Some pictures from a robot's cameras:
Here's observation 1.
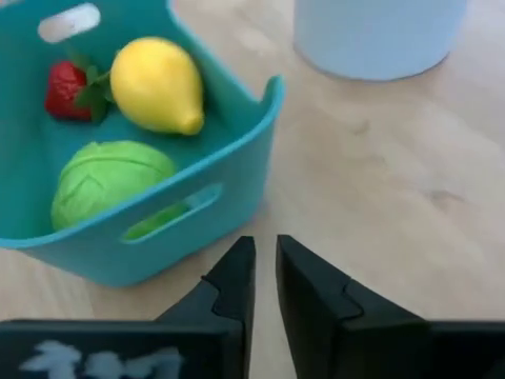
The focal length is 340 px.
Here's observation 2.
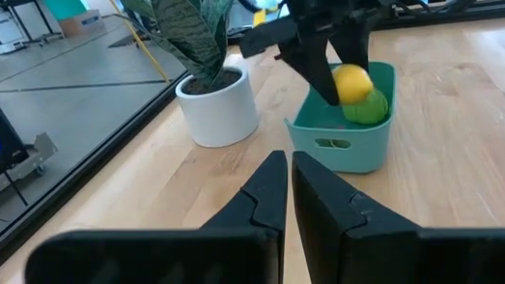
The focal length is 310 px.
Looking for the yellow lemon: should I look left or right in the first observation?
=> Left
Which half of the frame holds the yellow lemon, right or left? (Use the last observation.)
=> Right
